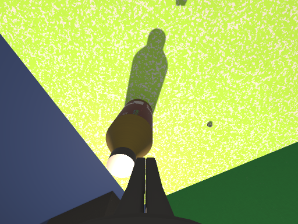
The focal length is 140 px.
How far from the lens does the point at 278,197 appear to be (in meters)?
0.464

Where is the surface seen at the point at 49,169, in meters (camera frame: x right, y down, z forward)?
(-0.966, 0.555, 1.312)

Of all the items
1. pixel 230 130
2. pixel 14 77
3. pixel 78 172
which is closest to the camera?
pixel 230 130

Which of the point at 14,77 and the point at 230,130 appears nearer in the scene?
the point at 230,130

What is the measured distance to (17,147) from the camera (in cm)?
124.7

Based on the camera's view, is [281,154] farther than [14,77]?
No

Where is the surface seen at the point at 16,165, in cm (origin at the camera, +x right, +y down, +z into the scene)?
(-127.6, 51.3, 130.7)

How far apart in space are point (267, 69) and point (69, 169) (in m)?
1.575

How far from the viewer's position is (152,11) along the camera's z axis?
0.251m

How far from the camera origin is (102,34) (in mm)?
265

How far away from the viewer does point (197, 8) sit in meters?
0.248

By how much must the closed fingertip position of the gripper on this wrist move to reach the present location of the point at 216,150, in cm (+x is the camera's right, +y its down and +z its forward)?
(16.9, 5.2, 23.1)

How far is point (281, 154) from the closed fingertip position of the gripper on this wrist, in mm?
758

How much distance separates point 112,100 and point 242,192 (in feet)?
1.995

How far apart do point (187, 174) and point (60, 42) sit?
0.422 metres

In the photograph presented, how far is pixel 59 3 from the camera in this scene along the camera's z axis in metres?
0.251

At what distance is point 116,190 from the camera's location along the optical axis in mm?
1371

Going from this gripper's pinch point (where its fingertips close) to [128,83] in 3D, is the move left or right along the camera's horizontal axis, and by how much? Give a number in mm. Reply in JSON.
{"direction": "left", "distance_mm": 42}

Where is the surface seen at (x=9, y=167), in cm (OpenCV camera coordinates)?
(-135.2, 53.4, 131.5)

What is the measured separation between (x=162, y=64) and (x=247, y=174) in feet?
2.027

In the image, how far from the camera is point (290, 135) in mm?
319

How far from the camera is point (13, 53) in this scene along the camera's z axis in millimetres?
1000

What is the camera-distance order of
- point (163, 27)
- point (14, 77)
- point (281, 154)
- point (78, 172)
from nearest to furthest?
point (163, 27) < point (281, 154) < point (14, 77) < point (78, 172)

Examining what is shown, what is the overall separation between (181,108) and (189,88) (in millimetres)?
48

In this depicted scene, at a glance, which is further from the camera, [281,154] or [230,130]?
[281,154]

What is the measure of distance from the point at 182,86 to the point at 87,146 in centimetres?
118.1

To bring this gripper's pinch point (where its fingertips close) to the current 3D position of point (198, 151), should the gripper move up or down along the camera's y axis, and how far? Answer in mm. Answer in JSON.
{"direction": "down", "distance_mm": 57}
